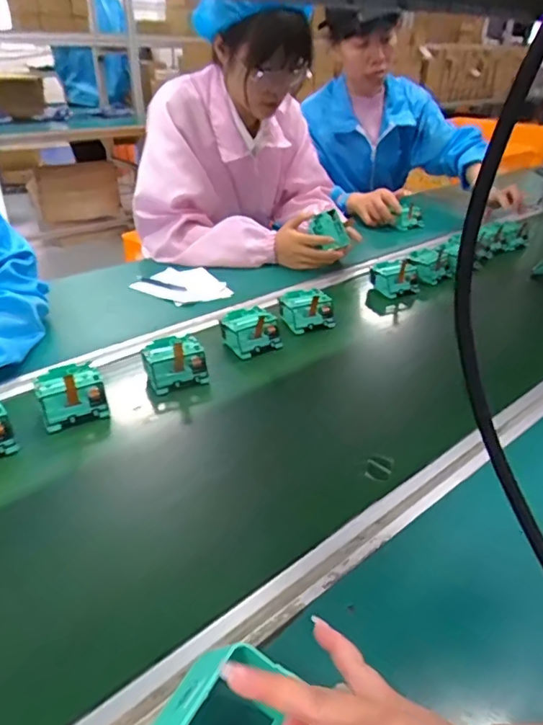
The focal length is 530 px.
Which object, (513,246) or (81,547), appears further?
(513,246)

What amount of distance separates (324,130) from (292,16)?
49.9 cm

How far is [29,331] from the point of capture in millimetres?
747

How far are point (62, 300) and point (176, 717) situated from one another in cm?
76.0

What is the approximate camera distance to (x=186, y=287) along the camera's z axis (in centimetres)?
94.1

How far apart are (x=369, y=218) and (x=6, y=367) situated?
0.861 meters

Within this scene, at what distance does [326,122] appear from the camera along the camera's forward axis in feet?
4.681

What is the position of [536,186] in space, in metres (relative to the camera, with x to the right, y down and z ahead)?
(0.853, -0.567, 1.704)

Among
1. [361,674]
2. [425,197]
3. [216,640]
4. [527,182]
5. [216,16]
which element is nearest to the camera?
[361,674]

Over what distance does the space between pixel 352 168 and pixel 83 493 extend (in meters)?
1.146

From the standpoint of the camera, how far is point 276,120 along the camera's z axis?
3.652ft

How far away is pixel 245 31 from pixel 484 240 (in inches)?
23.28

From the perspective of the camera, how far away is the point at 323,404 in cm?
78.1

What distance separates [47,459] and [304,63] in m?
0.807

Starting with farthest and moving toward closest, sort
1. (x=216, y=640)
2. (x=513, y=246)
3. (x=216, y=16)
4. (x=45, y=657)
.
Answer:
(x=513, y=246), (x=216, y=16), (x=45, y=657), (x=216, y=640)

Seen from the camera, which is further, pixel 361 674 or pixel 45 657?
pixel 45 657

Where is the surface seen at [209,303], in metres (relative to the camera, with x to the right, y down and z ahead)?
(-0.105, -0.100, 0.888)

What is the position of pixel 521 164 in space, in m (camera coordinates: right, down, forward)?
(0.791, -0.627, 1.678)

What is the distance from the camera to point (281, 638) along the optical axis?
0.392 m

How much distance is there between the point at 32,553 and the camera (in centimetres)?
59.8

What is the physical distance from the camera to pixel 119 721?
35.4 cm

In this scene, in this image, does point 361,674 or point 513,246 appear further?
point 513,246

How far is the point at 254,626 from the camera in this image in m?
0.415
